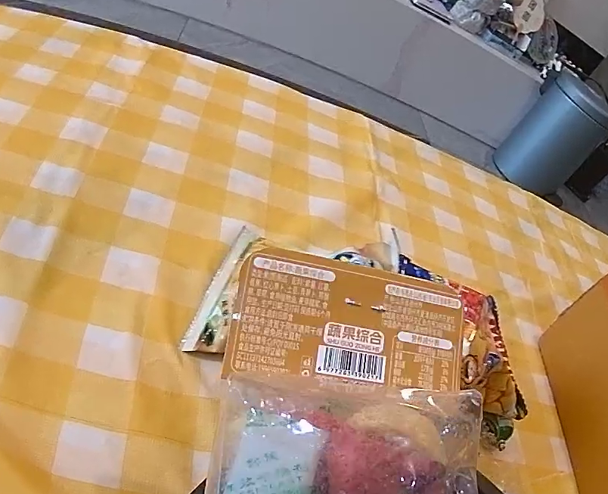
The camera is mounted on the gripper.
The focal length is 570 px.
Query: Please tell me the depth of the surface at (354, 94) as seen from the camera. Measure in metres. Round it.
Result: 1.66 metres
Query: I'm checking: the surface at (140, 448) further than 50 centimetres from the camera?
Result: no
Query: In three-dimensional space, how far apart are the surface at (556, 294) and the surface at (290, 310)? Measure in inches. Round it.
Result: 17 inches
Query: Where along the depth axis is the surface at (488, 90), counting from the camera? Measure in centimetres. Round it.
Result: 173 centimetres
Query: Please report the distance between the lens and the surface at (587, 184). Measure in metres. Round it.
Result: 1.99 metres
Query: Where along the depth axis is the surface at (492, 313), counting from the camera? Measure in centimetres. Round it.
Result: 32 centimetres
